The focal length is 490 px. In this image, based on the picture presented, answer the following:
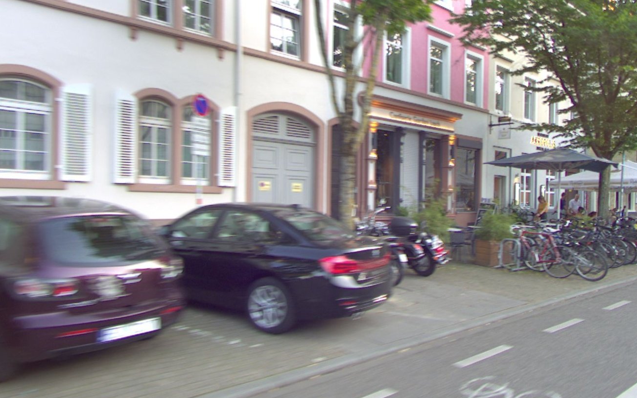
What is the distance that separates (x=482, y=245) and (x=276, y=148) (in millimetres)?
5603

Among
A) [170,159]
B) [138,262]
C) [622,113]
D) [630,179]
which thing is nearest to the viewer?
[138,262]

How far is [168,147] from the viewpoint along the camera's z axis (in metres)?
10.6

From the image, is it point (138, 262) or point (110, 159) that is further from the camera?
point (110, 159)

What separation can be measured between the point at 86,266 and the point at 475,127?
16764 millimetres

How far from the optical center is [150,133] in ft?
35.8

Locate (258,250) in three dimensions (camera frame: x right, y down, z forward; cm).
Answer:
(-70, 58, 567)

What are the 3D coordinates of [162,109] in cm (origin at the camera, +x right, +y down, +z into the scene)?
(-362, -200, 1125)

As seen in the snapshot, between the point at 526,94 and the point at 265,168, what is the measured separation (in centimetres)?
1484

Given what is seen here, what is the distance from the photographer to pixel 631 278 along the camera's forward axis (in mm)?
10228

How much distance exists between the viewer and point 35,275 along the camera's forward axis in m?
3.79

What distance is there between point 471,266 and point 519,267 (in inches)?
38.6

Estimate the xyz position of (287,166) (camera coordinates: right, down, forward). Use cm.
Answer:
(-83, -84, 1295)

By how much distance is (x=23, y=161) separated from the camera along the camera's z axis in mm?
9344

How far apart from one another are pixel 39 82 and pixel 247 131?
14.7 ft

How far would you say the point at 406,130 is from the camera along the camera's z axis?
15.4 meters

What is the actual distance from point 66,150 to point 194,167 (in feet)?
9.10

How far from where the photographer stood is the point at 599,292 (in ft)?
28.4

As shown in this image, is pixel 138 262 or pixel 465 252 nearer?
pixel 138 262

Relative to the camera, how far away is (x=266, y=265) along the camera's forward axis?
5.70m

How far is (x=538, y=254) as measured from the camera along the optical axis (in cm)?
1049

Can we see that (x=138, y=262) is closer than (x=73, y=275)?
No

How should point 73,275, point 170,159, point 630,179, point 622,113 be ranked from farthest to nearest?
point 630,179, point 622,113, point 170,159, point 73,275
